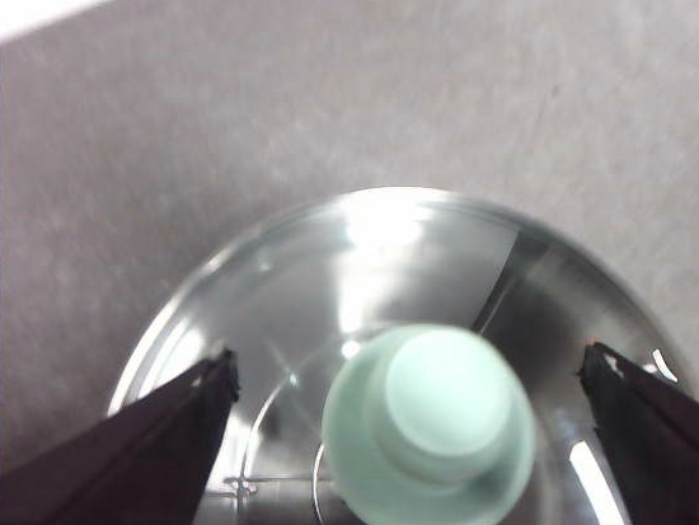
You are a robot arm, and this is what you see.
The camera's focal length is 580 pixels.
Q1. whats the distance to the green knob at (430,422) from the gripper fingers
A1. 1.3 cm

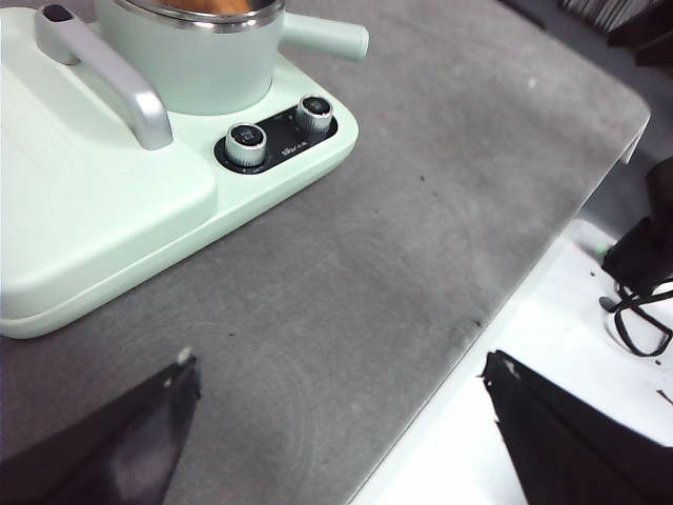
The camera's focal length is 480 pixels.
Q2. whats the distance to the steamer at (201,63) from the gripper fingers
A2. 33.1 cm

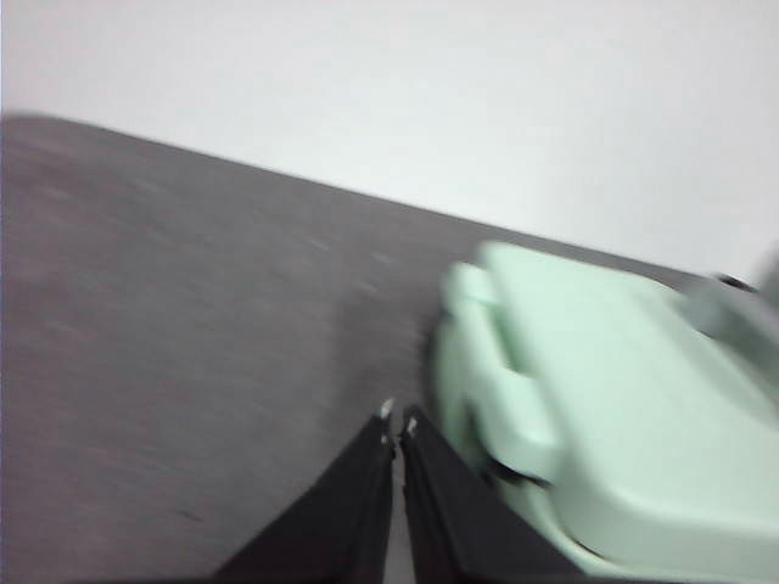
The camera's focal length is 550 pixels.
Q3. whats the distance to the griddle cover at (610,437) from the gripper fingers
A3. 15.0 cm

